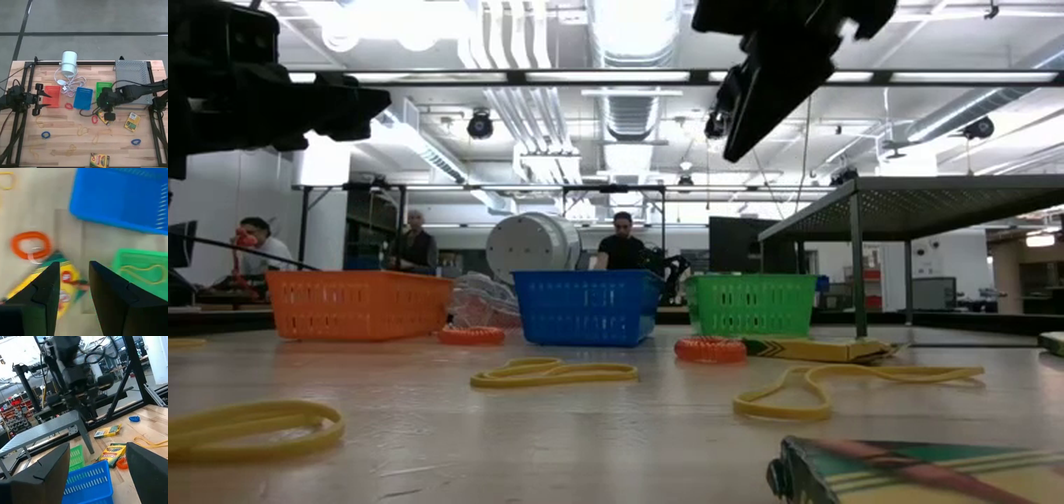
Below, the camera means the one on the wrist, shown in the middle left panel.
Input: Would the crayon box at 65,287 remain out ahead of the end effector after it moves 6.3 cm forward? Return a boolean.
Output: true
Input: pointing at the crayon box at 65,287: required horizontal and vertical move
A rough figure will do.
Output: left: 1 cm, then down: 9 cm
